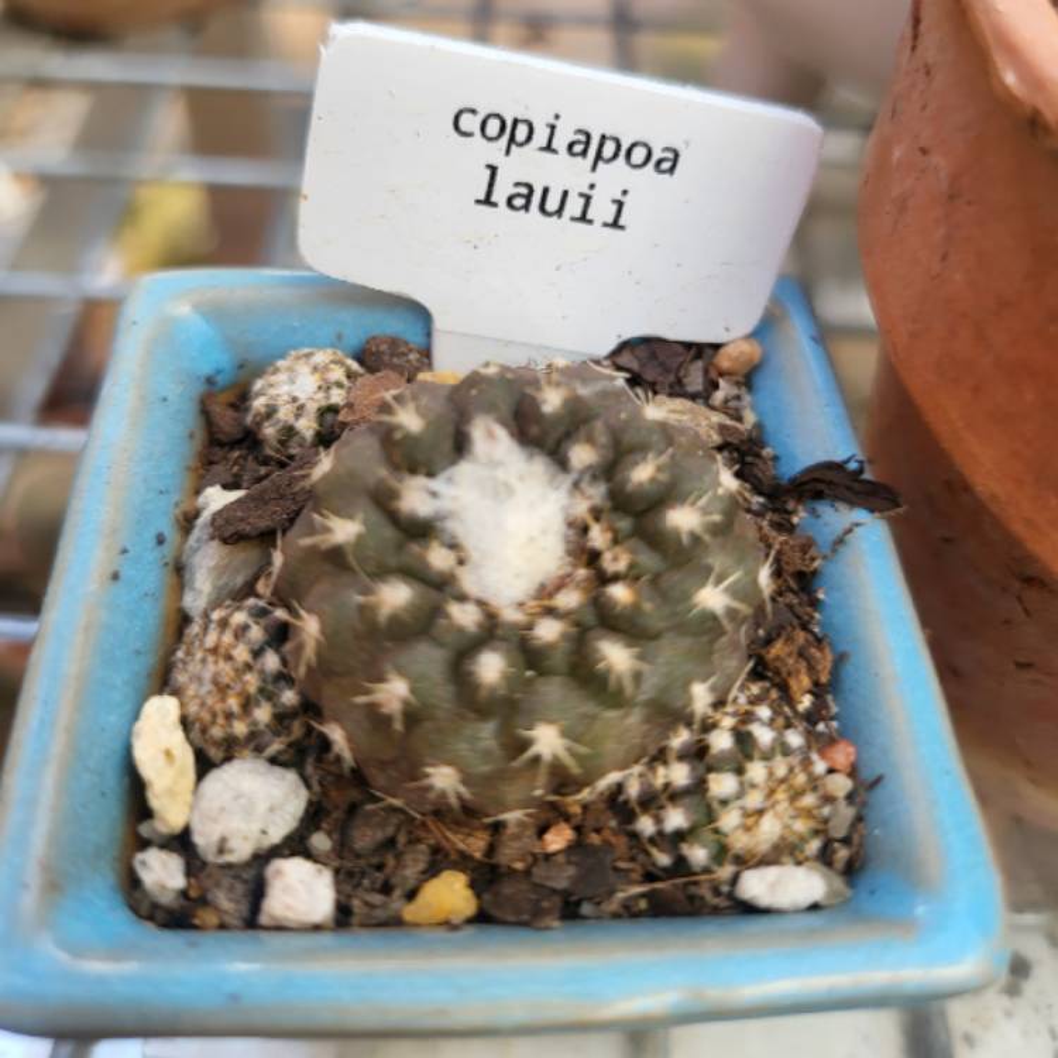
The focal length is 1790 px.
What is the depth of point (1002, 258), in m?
0.150
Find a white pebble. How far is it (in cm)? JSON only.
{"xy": [164, 762], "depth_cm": 15.6}
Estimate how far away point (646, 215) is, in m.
0.179
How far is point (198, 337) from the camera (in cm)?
18.7
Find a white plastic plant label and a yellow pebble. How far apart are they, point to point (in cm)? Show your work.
White plastic plant label: pixel (545, 196), depth ≈ 17.8 cm
Yellow pebble: pixel (442, 902), depth ≈ 15.0 cm
Gap across the image ≈ 6.5 cm
Depth gap = 17.8 - 15.0 = 2.8 cm
Straight-line distance = sqrt(gap across the image^2 + depth gap^2) = sqrt(6.5^2 + 2.8^2) = 7.1 cm
